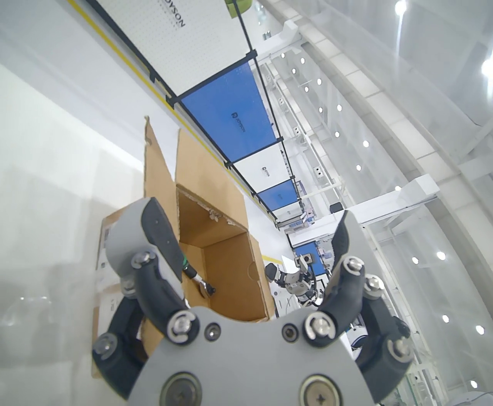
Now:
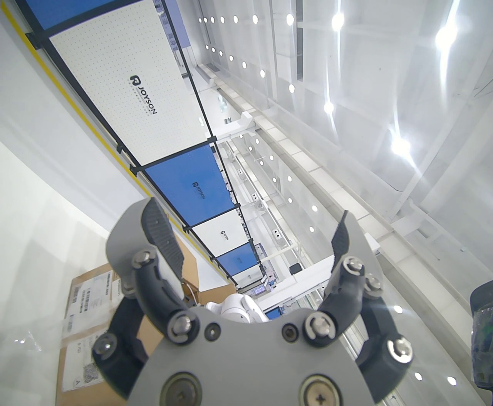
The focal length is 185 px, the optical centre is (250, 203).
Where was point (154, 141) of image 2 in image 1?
[184, 64]
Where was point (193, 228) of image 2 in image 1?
[234, 164]
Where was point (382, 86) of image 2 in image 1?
out of view
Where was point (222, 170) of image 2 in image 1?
[263, 98]
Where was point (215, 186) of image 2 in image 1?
[256, 117]
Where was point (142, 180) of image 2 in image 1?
[179, 112]
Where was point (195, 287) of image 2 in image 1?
[244, 227]
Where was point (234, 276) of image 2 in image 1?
[274, 211]
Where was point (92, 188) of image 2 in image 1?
[130, 124]
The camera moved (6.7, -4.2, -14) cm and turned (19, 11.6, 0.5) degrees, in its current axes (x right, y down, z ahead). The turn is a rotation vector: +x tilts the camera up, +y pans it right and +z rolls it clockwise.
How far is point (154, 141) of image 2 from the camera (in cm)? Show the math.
Match in image 1: (184, 64)
Lens distortion: too large to triangulate
Depth by eye ≈ 223.6 cm
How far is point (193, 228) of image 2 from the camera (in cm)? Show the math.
Match in image 1: (234, 164)
Lens distortion: small
Corrected for the turn = (234, 164) rotated by (-19, -11.6, -0.5) degrees = (195, 226)
Disparity in x = 195 − 193 = 2 px, too small to triangulate
Depth by eye ≈ 349.0 cm
